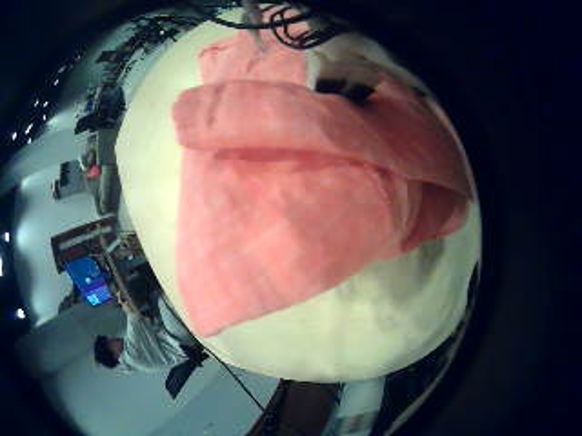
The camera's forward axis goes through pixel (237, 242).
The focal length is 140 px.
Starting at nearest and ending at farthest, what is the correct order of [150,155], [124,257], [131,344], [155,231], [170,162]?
[170,162], [150,155], [155,231], [131,344], [124,257]

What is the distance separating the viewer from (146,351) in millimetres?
697

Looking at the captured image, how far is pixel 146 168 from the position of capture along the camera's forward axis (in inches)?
7.79

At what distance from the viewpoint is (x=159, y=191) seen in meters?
0.195

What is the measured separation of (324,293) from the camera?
0.361 ft

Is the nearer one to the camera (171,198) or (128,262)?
(171,198)

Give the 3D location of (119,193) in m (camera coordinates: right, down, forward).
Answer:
(-2.885, -1.180, 2.521)

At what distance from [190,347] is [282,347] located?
1085mm

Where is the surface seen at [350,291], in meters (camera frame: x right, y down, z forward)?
(0.101, 0.045, 0.096)

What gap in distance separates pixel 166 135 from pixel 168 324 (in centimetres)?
113.1

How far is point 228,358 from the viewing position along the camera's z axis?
0.953ft

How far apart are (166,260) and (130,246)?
259.8 cm

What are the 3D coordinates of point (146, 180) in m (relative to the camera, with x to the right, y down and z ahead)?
(-0.169, -0.114, 0.209)

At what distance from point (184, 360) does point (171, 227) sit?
124.3cm

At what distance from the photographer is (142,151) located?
7.56 inches

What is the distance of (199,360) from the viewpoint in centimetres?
86.3

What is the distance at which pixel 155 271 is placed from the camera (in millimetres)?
321

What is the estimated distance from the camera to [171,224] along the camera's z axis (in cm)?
20.2

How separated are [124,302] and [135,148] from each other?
1.213 metres

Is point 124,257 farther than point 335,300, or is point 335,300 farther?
point 124,257

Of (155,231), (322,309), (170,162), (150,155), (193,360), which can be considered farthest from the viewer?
(193,360)

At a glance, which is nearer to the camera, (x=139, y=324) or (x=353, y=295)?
(x=353, y=295)

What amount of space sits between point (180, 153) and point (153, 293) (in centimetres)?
142.2
